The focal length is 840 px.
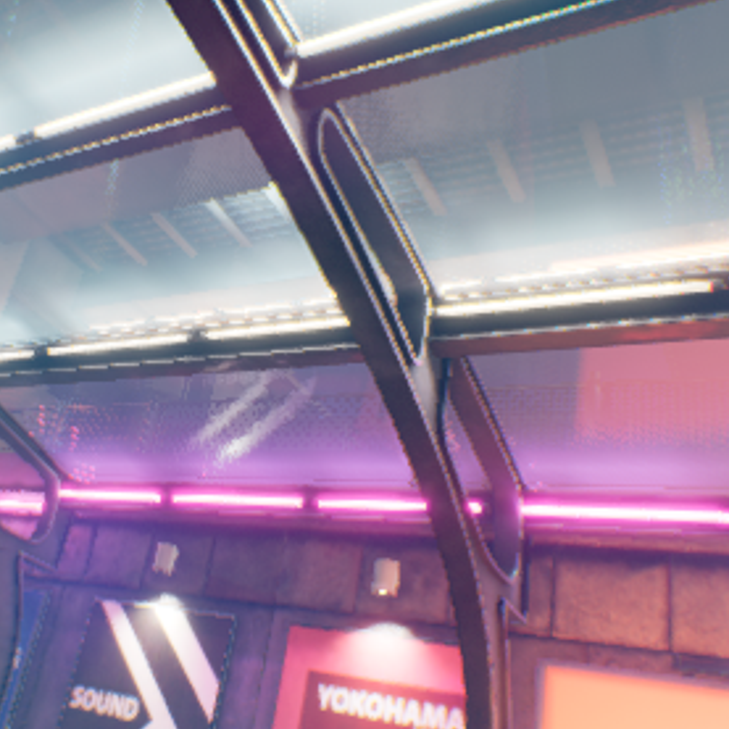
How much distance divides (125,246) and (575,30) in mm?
19660

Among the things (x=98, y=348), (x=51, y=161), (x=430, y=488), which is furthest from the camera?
(x=98, y=348)

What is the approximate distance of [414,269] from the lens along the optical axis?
751 centimetres

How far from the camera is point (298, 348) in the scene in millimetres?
8521

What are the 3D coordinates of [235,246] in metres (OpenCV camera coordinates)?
(-3.60, -3.23, 22.62)

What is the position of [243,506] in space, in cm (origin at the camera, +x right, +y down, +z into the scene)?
(-172, 196, 1155)

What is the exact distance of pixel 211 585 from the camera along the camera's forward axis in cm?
1224

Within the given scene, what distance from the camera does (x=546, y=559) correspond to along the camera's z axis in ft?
35.2

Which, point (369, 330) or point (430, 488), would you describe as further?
point (430, 488)

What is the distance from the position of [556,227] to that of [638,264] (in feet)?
5.81

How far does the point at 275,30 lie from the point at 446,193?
1473cm

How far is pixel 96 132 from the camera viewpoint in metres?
6.73

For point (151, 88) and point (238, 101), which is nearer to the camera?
point (238, 101)

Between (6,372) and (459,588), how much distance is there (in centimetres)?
609

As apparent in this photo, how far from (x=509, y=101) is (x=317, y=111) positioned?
32.5 feet

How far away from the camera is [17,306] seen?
22732 mm

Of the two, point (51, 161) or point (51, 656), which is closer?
point (51, 161)

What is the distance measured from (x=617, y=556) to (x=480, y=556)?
7.84 ft

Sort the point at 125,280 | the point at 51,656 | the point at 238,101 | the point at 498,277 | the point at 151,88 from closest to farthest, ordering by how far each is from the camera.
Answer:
the point at 238,101 < the point at 51,656 < the point at 151,88 < the point at 498,277 < the point at 125,280

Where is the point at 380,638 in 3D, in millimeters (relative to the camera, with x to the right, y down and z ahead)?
(106, 3414, 10854)

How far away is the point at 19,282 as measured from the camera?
22.4m

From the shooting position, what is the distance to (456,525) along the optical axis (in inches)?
321

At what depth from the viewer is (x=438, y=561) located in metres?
11.2
